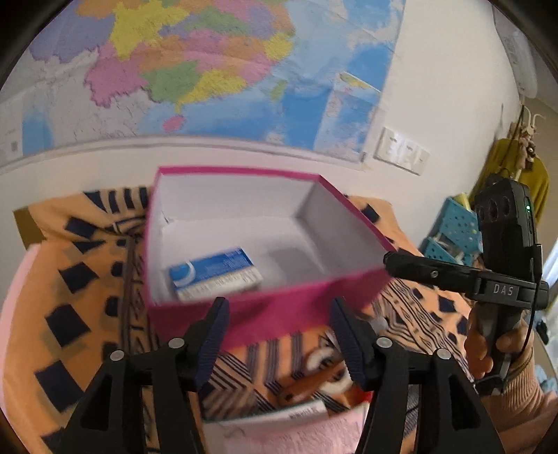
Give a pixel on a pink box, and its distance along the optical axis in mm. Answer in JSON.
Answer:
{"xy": [265, 316], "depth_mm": 183}

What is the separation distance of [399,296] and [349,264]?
0.408 feet

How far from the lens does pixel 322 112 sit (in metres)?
0.360

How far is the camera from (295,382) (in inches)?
7.36

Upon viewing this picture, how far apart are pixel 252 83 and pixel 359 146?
28.3 cm

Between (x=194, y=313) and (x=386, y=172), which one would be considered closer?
(x=194, y=313)

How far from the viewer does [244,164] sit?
380 mm

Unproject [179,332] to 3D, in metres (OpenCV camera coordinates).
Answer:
(-0.082, 0.071, 0.152)

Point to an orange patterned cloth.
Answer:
(80, 279)

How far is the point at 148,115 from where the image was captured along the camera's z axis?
252 millimetres

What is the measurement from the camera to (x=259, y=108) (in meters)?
0.319

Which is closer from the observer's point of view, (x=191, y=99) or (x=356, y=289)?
(x=356, y=289)

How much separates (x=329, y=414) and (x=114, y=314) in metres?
0.272

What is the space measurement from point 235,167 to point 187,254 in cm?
15.7

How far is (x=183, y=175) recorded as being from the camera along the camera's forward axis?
0.296 meters

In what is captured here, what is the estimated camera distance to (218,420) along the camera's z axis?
14.7 centimetres

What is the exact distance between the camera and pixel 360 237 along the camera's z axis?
12.76 inches

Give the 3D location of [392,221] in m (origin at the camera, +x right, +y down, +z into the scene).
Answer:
(0.325, -0.069, 0.557)

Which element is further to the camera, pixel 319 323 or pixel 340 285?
pixel 319 323
